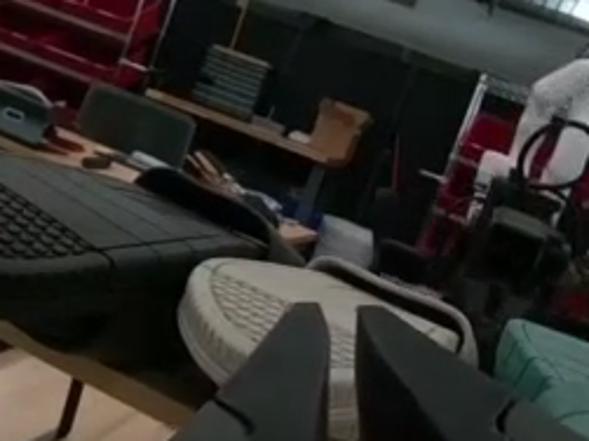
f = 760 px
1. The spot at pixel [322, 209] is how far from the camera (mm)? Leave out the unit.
5101
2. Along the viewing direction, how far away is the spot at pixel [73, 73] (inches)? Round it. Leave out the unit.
201
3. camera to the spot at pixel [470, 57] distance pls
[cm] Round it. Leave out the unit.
535
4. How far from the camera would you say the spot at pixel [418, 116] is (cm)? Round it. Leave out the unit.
518
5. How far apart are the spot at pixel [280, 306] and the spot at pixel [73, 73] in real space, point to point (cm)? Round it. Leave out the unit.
513
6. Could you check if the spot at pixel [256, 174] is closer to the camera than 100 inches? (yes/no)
no
